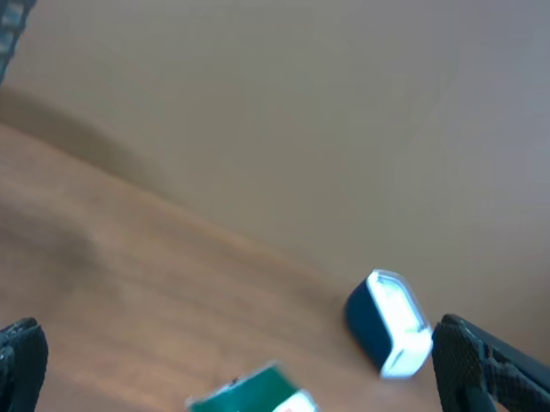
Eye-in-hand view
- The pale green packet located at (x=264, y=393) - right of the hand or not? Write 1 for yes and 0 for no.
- 1
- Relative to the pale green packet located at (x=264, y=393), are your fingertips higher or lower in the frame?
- The fingertips are higher in the frame.
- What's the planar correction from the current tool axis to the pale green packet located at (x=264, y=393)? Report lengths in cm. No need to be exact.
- To line the gripper up with the pale green packet located at (x=264, y=393) in its own frame, it should move 2 centimeters to the right and 25 centimeters down.
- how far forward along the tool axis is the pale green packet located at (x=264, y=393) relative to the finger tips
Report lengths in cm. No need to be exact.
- The pale green packet located at (x=264, y=393) is 17 centimeters ahead.
